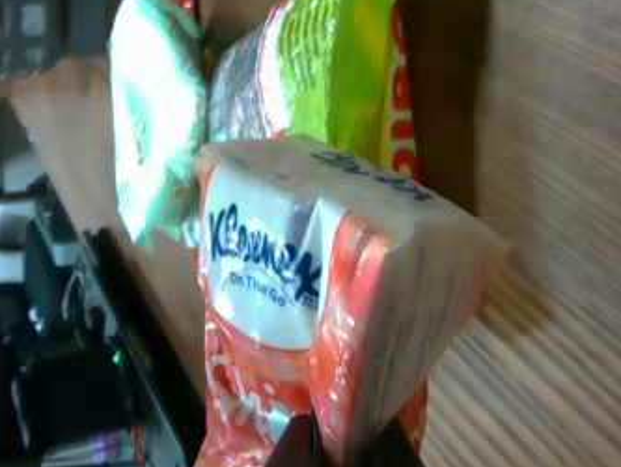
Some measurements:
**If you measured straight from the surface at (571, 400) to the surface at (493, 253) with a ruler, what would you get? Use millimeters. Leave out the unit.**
96

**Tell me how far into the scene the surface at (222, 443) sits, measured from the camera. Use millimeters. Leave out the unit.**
126

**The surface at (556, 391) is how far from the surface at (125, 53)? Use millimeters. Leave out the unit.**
224

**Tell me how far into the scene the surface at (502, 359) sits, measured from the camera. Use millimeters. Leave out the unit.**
188

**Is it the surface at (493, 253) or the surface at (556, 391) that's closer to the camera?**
surface at (493, 253)

